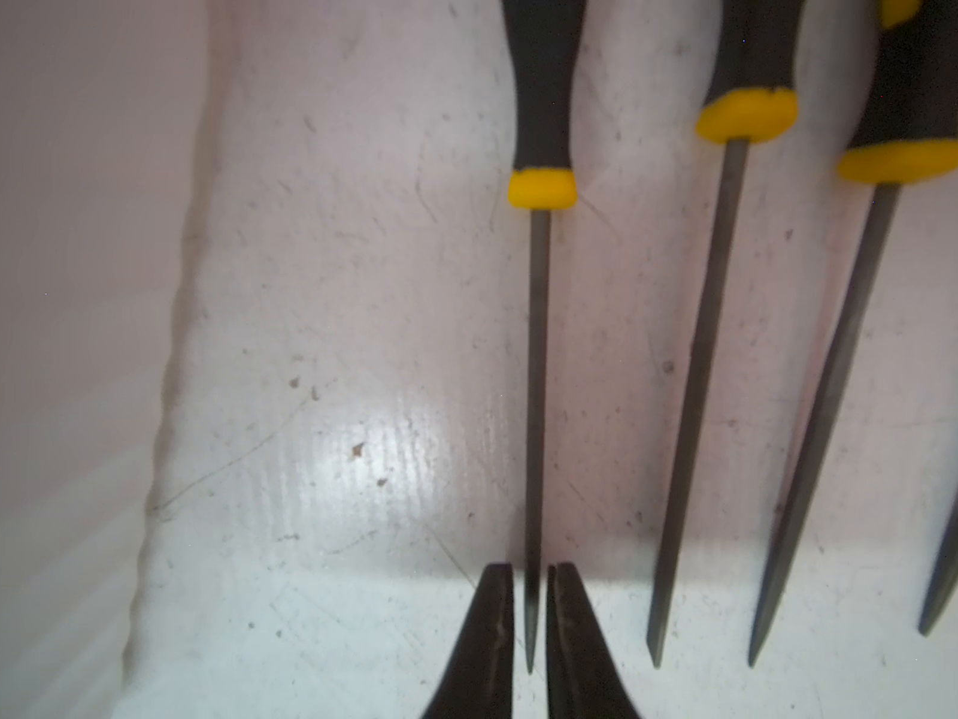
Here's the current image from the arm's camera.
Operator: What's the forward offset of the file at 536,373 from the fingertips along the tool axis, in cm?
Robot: 1.7 cm
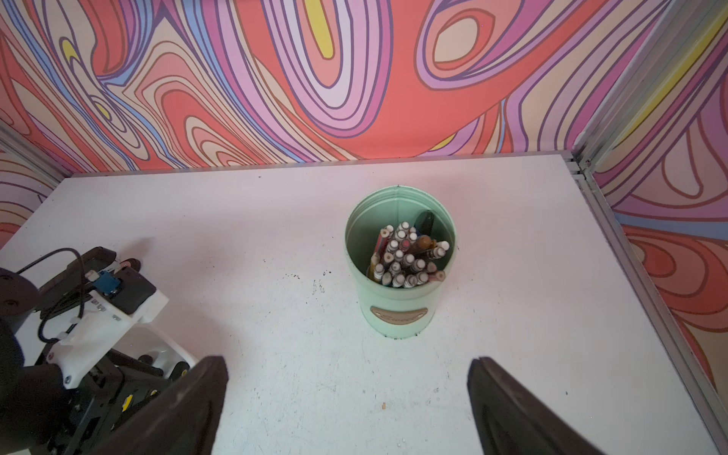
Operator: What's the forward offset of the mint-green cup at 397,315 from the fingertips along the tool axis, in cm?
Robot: 13.1 cm
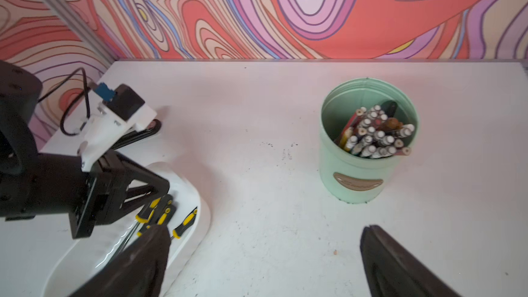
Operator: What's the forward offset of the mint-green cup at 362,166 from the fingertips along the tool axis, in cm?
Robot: 11.5 cm
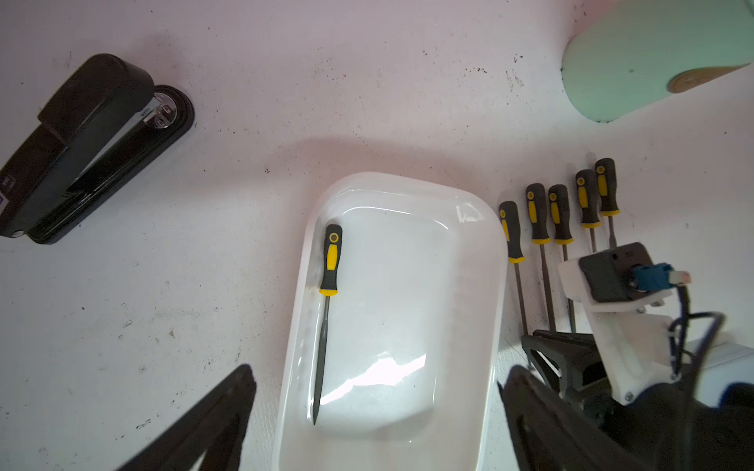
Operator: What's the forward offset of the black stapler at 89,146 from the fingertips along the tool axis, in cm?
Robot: 13.0 cm
